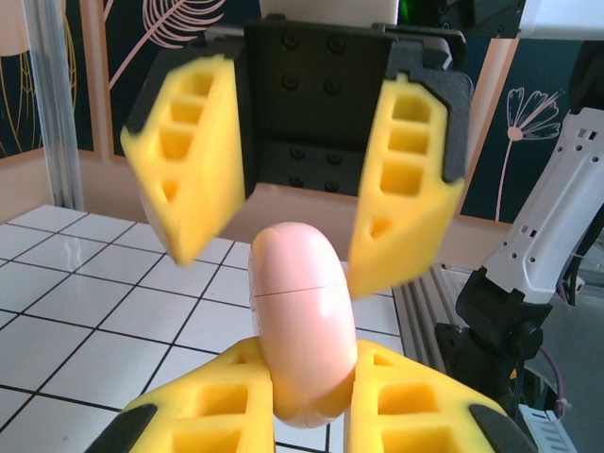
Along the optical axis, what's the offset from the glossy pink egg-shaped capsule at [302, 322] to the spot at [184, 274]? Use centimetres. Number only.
53.1
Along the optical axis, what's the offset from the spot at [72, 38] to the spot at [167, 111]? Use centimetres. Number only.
-56.4
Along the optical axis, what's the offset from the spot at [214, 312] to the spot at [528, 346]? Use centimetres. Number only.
-13.6
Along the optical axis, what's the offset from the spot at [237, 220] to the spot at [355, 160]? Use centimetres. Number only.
-62.0
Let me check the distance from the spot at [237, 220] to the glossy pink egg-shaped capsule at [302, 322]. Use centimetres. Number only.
71.7
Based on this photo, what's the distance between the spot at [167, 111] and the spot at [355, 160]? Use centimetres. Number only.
7.8
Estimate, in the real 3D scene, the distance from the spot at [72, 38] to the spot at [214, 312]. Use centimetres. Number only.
57.0
